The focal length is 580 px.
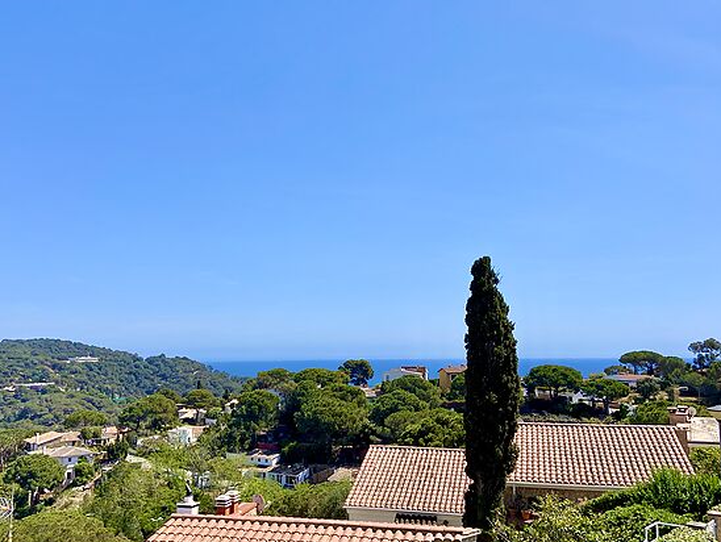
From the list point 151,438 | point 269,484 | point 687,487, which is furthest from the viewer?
point 151,438

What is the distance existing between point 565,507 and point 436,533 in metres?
2.35

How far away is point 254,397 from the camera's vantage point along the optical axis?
6455 centimetres

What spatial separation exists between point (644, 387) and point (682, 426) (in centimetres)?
5258

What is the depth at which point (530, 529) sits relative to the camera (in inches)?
331

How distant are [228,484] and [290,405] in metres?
31.4

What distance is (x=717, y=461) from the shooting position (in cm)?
1612

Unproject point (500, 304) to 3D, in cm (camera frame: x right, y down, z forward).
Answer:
(355, 87, 1479)

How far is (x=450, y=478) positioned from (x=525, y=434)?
2708 millimetres

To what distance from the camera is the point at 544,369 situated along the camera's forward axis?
63045 mm

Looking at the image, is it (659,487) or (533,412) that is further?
(533,412)

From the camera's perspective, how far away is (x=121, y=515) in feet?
100

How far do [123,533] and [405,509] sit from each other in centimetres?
1985

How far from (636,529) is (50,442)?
8347 centimetres

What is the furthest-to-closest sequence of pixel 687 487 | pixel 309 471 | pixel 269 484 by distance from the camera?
pixel 309 471
pixel 269 484
pixel 687 487

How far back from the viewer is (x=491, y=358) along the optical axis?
564 inches

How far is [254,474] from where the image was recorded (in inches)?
1881

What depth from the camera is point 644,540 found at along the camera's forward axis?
913 cm

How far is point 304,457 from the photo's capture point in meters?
55.5

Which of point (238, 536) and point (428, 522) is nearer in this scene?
point (238, 536)

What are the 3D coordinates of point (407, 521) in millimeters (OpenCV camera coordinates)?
(1249, 6724, 15535)

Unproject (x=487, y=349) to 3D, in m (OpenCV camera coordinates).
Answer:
(3.13, 1.95, 14.39)

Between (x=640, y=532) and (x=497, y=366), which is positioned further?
(x=497, y=366)
